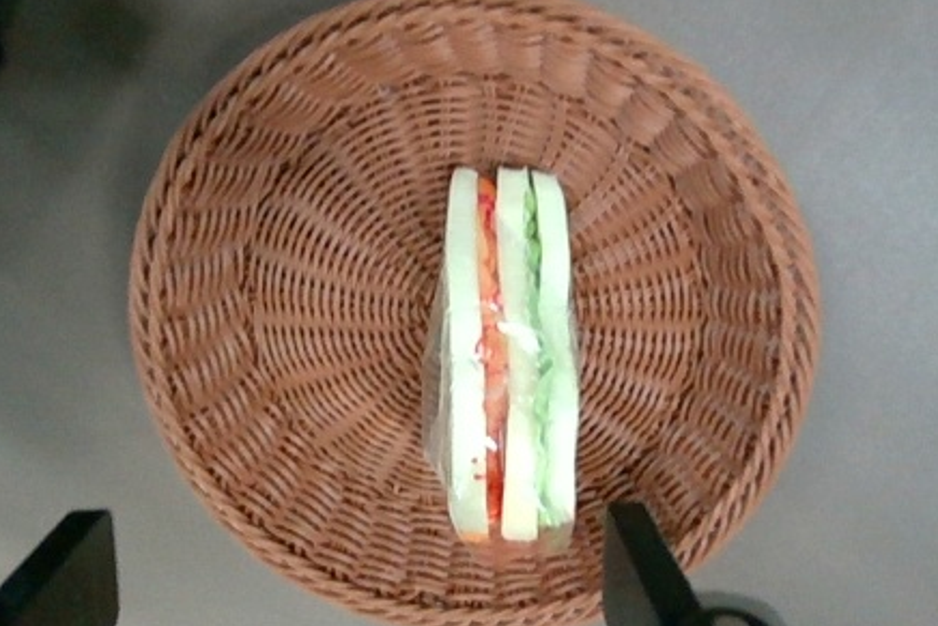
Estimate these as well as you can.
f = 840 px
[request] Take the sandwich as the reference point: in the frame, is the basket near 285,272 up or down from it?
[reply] Up
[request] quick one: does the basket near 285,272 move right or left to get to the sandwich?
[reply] Right
